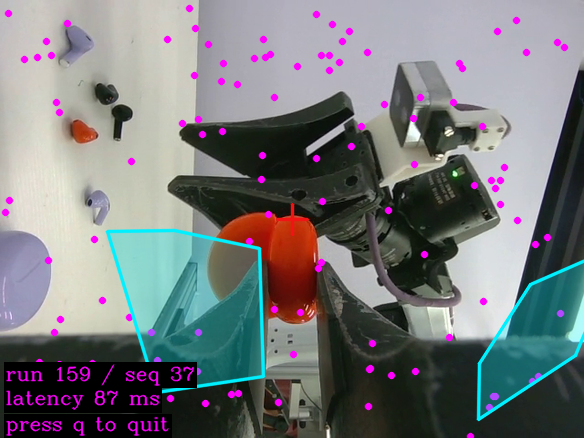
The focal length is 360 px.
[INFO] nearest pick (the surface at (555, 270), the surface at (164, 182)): The surface at (164, 182)
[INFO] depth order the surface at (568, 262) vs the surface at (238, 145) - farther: The surface at (568, 262)
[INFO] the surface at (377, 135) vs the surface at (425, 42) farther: The surface at (425, 42)
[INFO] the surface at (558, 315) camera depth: 85.1 inches
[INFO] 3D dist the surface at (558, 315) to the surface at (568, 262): 13.1 inches
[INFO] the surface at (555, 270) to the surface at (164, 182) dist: 101.1 inches
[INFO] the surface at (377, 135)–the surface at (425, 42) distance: 27.9 inches
